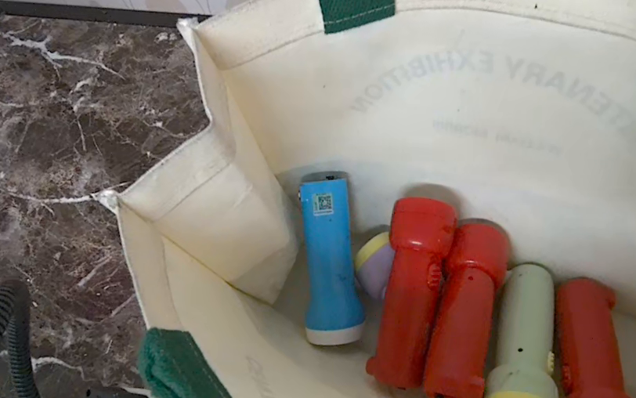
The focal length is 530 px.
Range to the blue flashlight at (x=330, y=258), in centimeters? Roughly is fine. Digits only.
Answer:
39
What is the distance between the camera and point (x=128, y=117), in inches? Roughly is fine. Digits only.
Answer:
23
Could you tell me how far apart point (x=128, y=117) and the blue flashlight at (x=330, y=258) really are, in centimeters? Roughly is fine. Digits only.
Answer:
32
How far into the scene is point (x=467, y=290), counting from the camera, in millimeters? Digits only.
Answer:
351
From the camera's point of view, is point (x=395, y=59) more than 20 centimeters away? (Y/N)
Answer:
Y.
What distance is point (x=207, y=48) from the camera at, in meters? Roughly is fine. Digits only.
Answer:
0.29
